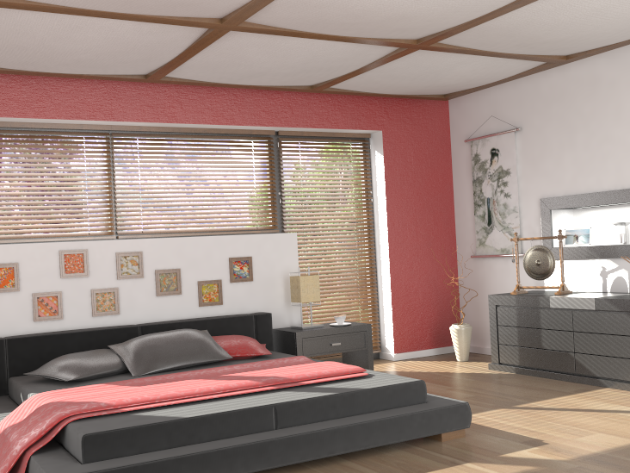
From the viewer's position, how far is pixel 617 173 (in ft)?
19.0

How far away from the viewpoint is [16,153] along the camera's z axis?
18.4 feet

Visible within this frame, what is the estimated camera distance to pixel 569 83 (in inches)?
242

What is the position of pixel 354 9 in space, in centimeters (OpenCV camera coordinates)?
(21, -122, 414)

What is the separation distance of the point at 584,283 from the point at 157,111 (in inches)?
143

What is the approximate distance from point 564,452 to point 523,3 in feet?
8.01

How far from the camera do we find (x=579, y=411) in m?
4.56

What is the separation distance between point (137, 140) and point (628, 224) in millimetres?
3863

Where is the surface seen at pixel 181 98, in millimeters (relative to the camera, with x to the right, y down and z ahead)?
(-1060, -1089, 6039)

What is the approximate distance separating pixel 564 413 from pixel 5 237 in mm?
3985

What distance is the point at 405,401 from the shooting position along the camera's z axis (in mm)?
4058

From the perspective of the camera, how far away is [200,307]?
5.93 meters

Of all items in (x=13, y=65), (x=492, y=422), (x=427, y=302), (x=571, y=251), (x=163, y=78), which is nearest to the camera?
(x=492, y=422)

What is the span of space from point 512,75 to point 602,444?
3369 millimetres

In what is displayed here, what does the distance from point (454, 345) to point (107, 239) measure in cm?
310

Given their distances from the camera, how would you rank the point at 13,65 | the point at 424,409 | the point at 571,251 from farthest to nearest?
1. the point at 571,251
2. the point at 13,65
3. the point at 424,409

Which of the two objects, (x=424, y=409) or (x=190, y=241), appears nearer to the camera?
(x=424, y=409)

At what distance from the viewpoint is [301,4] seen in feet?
13.4

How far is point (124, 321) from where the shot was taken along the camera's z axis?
5.63 m

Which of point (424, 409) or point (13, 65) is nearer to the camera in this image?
point (424, 409)

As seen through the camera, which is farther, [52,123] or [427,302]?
[427,302]

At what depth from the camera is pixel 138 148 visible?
20.0ft

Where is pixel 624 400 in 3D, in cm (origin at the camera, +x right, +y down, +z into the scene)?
(194, 103, 481)
